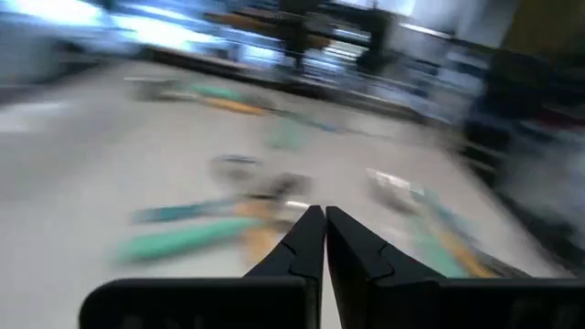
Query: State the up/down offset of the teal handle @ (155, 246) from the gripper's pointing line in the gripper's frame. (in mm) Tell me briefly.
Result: 98 mm down.
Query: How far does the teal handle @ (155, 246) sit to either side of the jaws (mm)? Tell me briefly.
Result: Just about 133 mm left.
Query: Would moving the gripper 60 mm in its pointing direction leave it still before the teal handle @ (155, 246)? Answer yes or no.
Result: Yes
